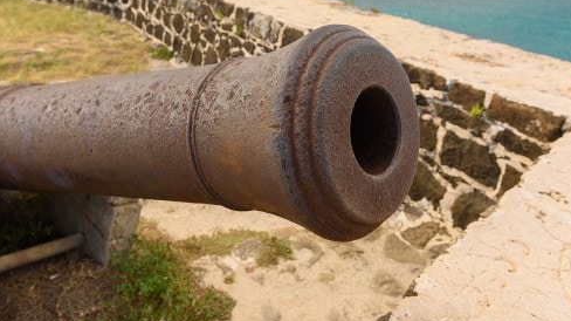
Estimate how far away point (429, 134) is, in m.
4.211
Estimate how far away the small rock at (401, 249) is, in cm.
407.0
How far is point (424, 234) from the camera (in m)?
4.195
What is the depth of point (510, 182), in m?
3.697
